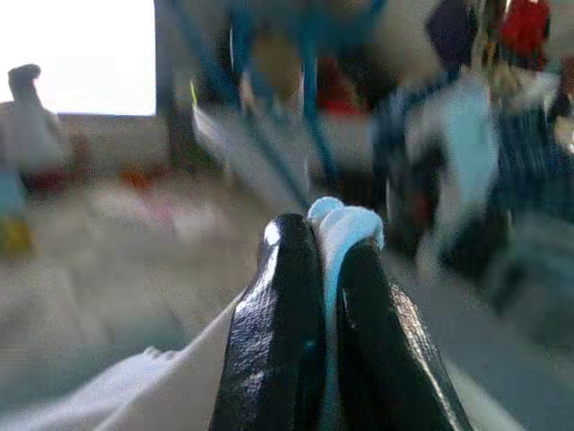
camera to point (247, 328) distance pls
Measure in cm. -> 6.1 cm.
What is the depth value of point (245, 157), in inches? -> Maybe 23.6 in.
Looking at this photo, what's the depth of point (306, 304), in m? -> 0.061 m, roughly.
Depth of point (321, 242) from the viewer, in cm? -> Roughly 7.7 cm from the viewpoint.
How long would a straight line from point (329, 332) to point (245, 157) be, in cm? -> 55.2 cm or so.
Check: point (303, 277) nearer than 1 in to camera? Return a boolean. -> False
